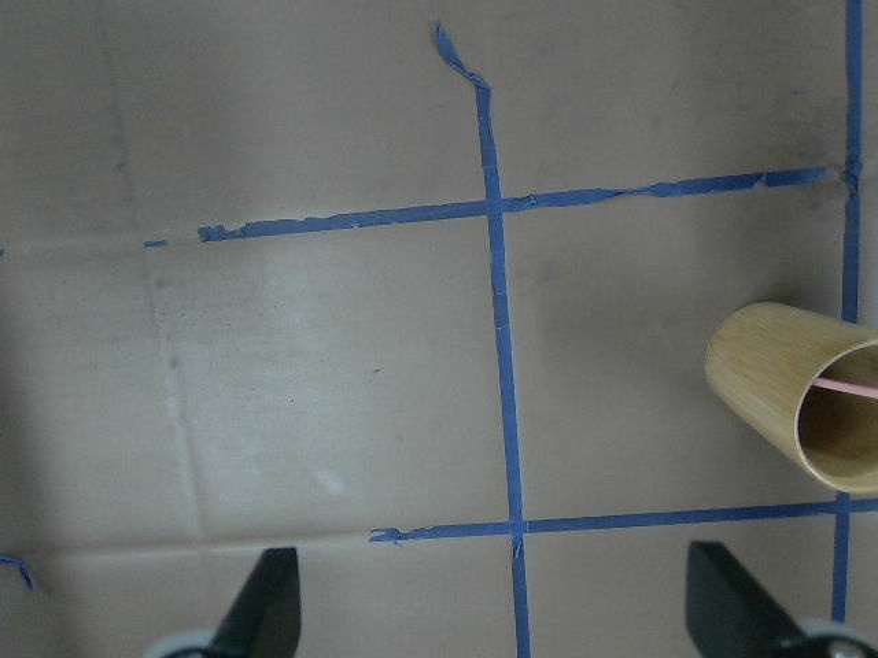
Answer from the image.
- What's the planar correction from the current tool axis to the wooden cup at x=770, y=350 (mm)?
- right: 179 mm, then up: 27 mm
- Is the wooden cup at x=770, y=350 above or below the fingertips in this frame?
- above
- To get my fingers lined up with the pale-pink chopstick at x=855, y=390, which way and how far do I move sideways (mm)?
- right: 220 mm
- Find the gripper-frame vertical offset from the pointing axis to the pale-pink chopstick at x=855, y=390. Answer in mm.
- up: 6 mm
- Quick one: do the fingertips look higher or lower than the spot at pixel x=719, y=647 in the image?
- higher
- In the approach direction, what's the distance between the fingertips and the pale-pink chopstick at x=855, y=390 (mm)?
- around 196 mm
